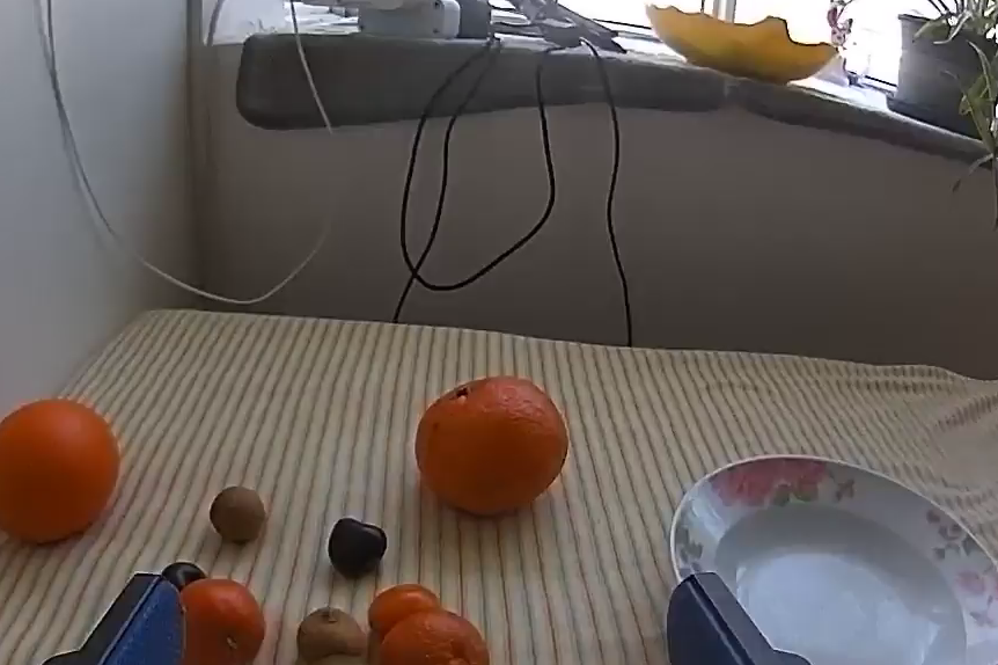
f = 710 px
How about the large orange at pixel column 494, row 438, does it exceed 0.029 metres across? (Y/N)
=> Y
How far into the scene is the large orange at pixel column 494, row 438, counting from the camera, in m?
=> 0.318 metres
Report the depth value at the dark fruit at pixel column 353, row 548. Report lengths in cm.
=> 29.6 centimetres
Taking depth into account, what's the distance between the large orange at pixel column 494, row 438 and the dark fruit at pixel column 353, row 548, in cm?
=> 8.0 centimetres
